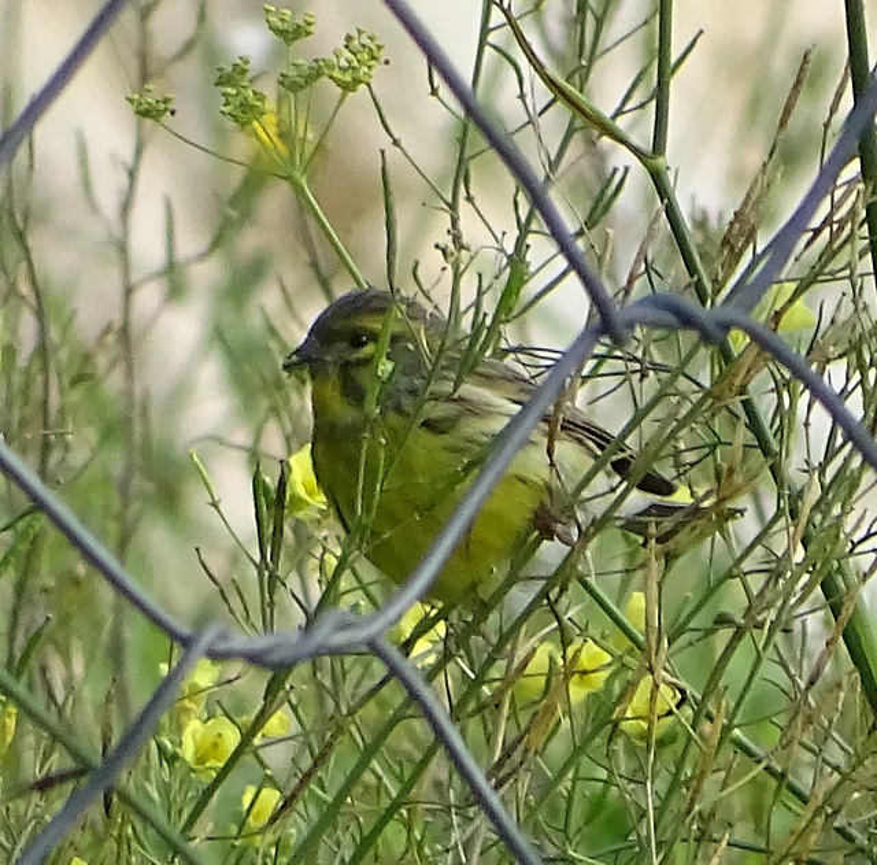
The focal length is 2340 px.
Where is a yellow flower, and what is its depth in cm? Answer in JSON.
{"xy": [772, 306], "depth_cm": 52.1}
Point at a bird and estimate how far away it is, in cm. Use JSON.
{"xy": [443, 444], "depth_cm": 62.5}
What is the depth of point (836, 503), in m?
0.493
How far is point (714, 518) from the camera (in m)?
0.472
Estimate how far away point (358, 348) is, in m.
0.643
